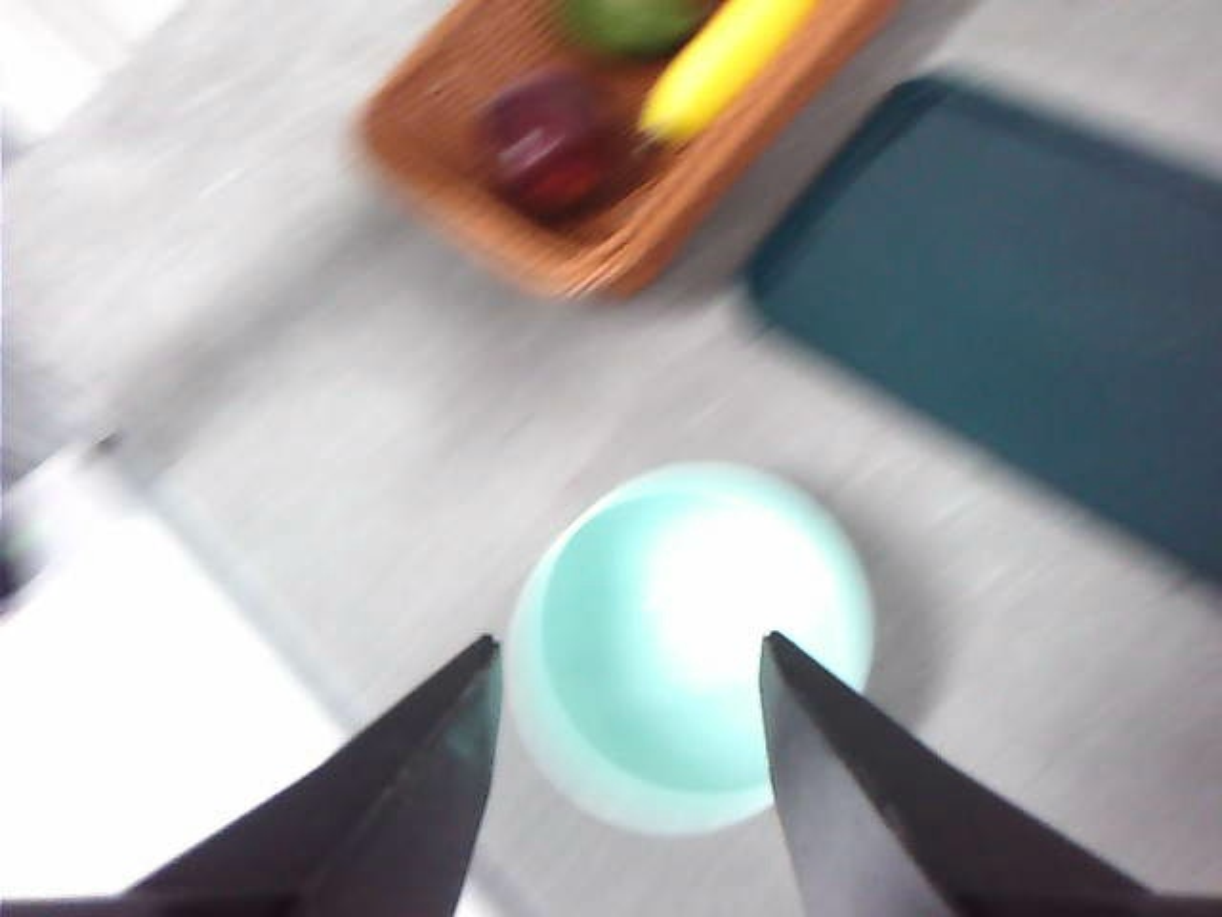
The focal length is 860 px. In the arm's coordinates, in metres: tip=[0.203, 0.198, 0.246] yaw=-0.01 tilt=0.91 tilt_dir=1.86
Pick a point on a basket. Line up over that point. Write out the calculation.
Basket: at (417, 125)
Where the gripper would land: (835, 813)
Error right in the picture ≈ -0.172 m
Error up in the picture ≈ 0.328 m
Picture right, in the arm's axes = (cos(yaw), sin(yaw)) = (cos(-0.01), sin(-0.01)) = (1.000, -0.010)
Picture up, in the arm's axes = (-sin(yaw), cos(yaw)) = (0.010, 1.000)
Move = error right · picture right + error up · picture up = -0.172 · (1.000, -0.010) + 0.328 · (0.010, 1.000) = (-0.169, 0.330) m
New position = tip + move = (0.203, 0.198) + (-0.169, 0.330) = (0.034, 0.528) m
Length of the move = √((-0.169)² + 0.330²) = 0.371 m
Lined up already (within 0.02 m)? 0.371 ≥ 0.02, so no
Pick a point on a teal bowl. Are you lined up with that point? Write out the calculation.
Teal bowl: at (652, 602)
Where the gripper would land: (835, 813)
Error right in the picture ≈ -0.066 m
Error up in the picture ≈ 0.081 m
Picture right, in the arm's axes = (cos(yaw), sin(yaw)) = (cos(-0.01), sin(-0.01)) = (1.000, -0.010)
Picture up, in the arm's axes = (-sin(yaw), cos(yaw)) = (0.010, 1.000)
Move = error right · picture right + error up · picture up = -0.066 · (1.000, -0.010) + 0.081 · (0.010, 1.000) = (-0.065, 0.082) m
New position = tip + move = (0.203, 0.198) + (-0.065, 0.082) = (0.138, 0.280) m
Length of the move = √((-0.065)² + 0.082²) = 0.105 m
Lined up (within 0.02 m)? 0.105 ≥ 0.02, so no
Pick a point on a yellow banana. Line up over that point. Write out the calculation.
Yellow banana: at (745, 33)
Where the gripper would land: (835, 813)
Error right in the picture ≈ 0.001 m
Error up in the picture ≈ 0.322 m
Picture right, in the arm's axes = (cos(yaw), sin(yaw)) = (cos(-0.01), sin(-0.01)) = (1.000, -0.010)
Picture up, in the arm's axes = (-sin(yaw), cos(yaw)) = (0.010, 1.000)
Move = error right · picture right + error up · picture up = 0.001 · (1.000, -0.010) + 0.322 · (0.010, 1.000) = (0.004, 0.322) m
New position = tip + move = (0.203, 0.198) + (0.004, 0.322) = (0.207, 0.520) m
Length of the move = √(0.004² + 0.322²) = 0.322 m
Lined up already (within 0.02 m)? 0.322 ≥ 0.02, so no
